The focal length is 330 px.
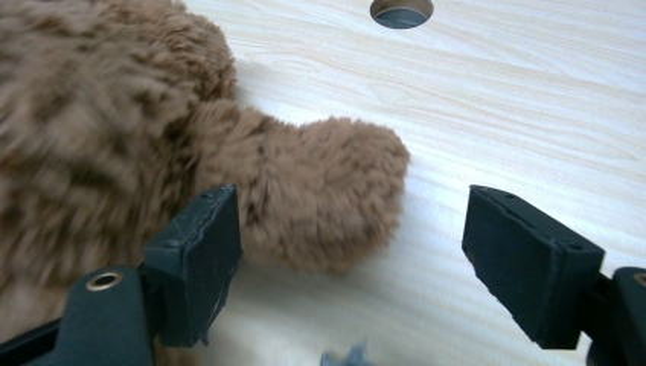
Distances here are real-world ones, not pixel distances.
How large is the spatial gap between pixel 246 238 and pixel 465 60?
0.637ft

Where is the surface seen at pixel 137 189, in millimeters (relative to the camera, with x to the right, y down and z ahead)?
(-78, 3, 139)

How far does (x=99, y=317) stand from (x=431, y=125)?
198 millimetres

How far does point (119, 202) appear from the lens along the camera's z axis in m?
0.129

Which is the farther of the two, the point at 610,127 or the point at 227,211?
the point at 610,127

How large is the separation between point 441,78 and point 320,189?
13.4 cm

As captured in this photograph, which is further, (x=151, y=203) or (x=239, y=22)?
(x=239, y=22)

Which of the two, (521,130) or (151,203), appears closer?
(151,203)

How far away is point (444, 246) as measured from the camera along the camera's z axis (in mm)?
174

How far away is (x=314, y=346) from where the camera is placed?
0.158m

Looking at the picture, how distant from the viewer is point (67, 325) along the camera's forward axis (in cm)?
5.3

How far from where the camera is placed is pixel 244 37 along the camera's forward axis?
0.896ft

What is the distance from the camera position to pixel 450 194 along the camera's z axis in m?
0.187

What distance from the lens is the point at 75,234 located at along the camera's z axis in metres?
0.109

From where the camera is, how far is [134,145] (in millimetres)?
143

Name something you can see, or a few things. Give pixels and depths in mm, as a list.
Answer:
- plush limb (320, 199): 153 mm

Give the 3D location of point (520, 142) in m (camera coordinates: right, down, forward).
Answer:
(0.119, -0.024, 0.198)

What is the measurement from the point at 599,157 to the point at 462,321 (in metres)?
0.126
